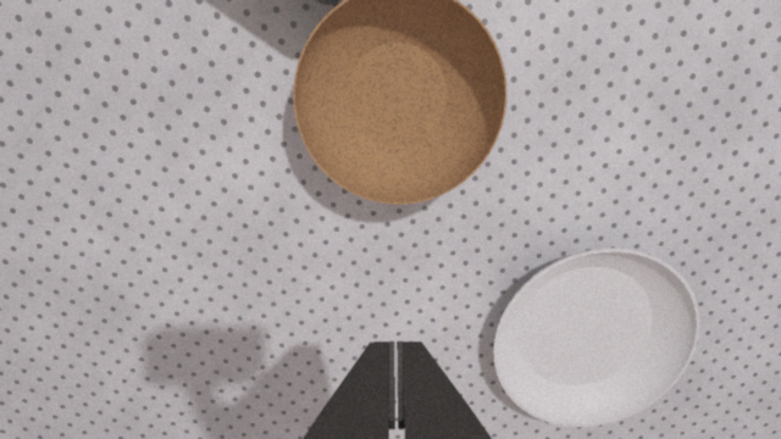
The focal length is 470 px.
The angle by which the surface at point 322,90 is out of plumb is 47 deg.
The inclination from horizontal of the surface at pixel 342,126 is 34 deg.
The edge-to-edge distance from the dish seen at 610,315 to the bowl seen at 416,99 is 8.3 cm.
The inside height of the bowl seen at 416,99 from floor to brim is 3.6 cm.
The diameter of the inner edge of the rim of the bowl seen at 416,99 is 10.2 cm.
